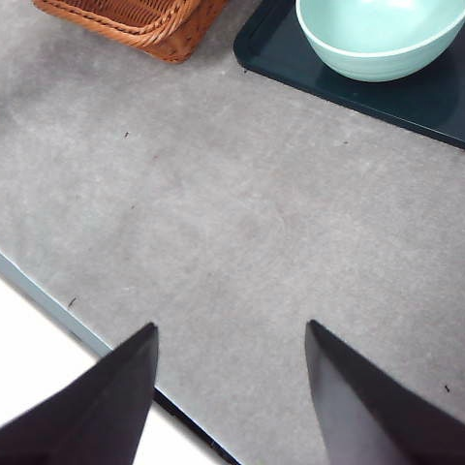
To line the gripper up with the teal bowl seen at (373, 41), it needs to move 4in to the right.
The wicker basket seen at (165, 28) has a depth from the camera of 14in.
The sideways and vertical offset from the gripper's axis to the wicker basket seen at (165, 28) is 2in to the left and 4in up.
